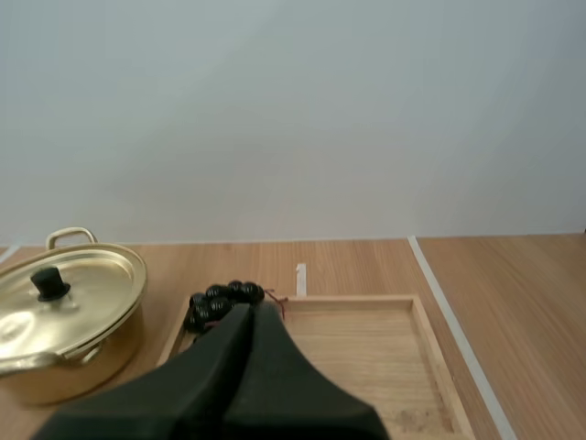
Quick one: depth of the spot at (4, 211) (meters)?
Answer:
Relative to the camera, the spot at (4, 211) sits at a depth of 0.525 m.
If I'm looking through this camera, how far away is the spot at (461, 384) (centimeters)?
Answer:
The spot at (461, 384) sits 31.9 cm from the camera.
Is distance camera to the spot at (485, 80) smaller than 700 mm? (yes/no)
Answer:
Yes
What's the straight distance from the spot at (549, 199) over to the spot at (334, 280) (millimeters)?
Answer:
The vector from the spot at (549, 199) to the spot at (334, 280) has a length of 328 mm.
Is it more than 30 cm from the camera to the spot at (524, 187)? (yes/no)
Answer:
Yes
